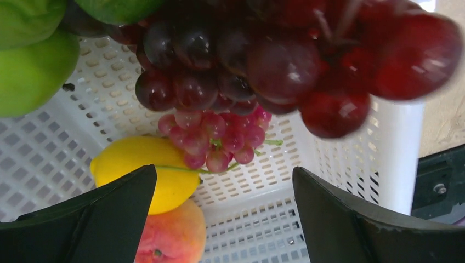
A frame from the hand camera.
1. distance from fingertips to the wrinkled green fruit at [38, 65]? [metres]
0.118 m
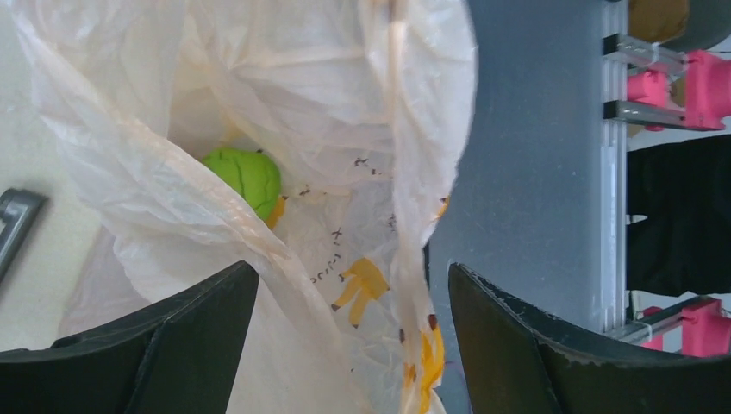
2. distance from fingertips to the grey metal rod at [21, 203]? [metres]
0.253 m
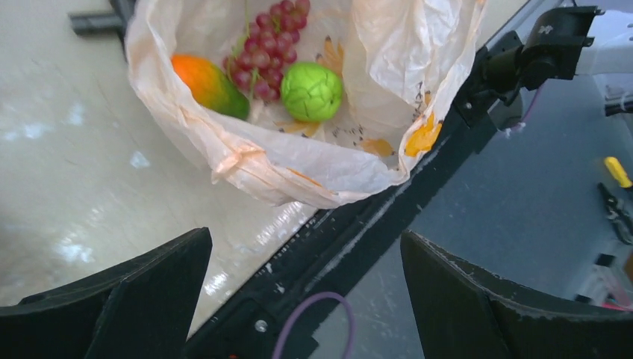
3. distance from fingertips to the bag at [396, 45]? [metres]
0.227 m
